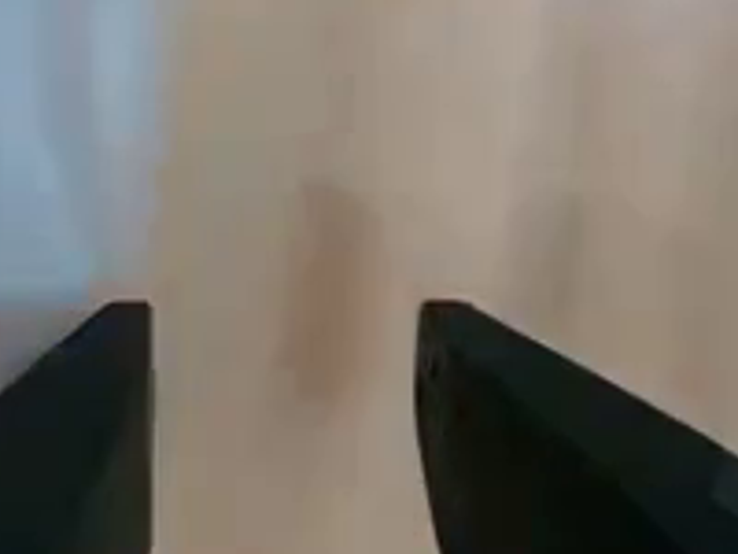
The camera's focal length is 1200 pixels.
**distance point (725, 252) and point (533, 308)
(Unit: cm) Answer in JSON.**
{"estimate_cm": 5.1}

**What's the depth to point (562, 9)? (Unit: cm) Answer in JSON.**
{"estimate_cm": 21.0}

**How far away from the viewer does point (706, 289) sit? (Unit: cm) Answer in JSON.**
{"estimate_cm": 23.5}

**how far point (226, 256) from point (562, 9)
(Unit: cm) Answer in JSON.**
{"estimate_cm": 8.0}

**Which is closer to the camera if you compare point (234, 459) and point (725, 252)? Answer in JSON.**
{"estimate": "point (234, 459)"}

**Which is nearer in depth, point (463, 411) or point (226, 256)? Answer in JSON.**
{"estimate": "point (463, 411)"}

